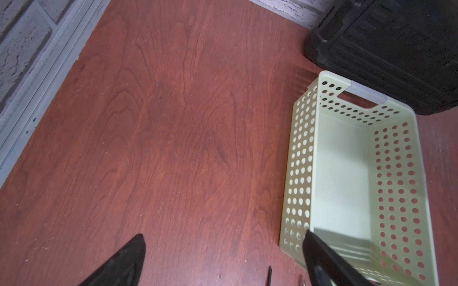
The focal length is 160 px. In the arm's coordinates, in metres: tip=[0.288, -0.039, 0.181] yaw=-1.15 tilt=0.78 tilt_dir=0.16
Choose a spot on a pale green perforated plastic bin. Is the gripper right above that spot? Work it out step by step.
Pale green perforated plastic bin: at (356, 195)
Spot straight below the gripper: (201, 209)
Error right in the image ≈ 0.308 m
Error up in the image ≈ 0.018 m
Image right, in the arm's axes = (cos(yaw), sin(yaw)) = (cos(-1.15), sin(-1.15)) = (0.408, -0.913)
Image up, in the arm's axes = (-sin(yaw), cos(yaw)) = (0.913, 0.408)
Move = error right × image right + error up × image up = 0.308 × (0.408, -0.913) + 0.018 × (0.913, 0.408) = (0.142, -0.274) m
New position = tip + move = (0.288, -0.039) + (0.142, -0.274) = (0.430, -0.313) m
Length of the move = √(0.142² + (-0.274)²) = 0.309 m
Lined up (within 0.02 m)? 0.309 ≥ 0.02, so no
